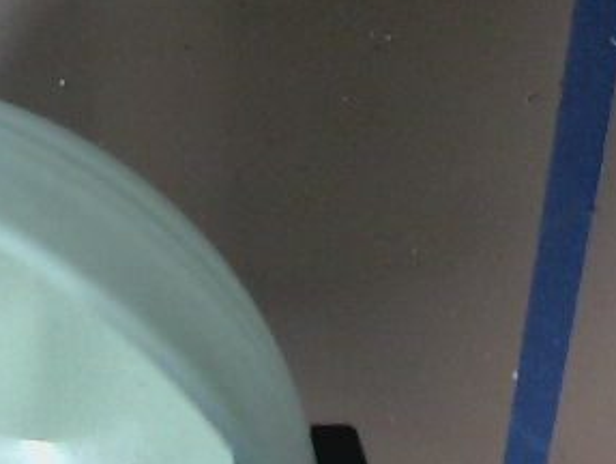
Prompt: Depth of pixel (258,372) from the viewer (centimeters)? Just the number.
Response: 13.8

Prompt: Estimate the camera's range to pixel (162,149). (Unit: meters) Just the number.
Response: 0.209

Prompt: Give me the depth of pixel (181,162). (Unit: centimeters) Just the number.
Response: 21.0

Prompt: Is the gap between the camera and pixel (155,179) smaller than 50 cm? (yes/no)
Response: yes

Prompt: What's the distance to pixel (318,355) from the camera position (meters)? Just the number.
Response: 0.232

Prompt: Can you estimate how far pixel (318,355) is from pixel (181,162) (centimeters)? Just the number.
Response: 5.6

